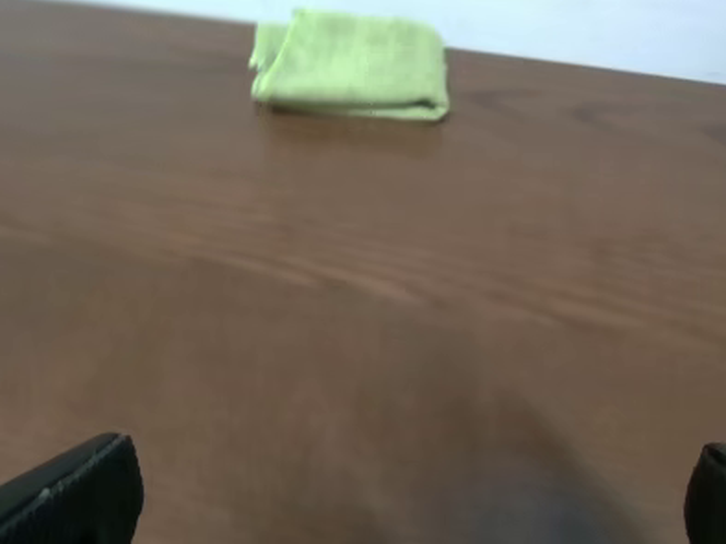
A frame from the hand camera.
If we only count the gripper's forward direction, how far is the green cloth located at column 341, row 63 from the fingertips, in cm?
42.0 centimeters.
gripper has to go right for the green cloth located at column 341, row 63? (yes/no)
No.
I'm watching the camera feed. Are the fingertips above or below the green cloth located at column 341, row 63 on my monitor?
Below.
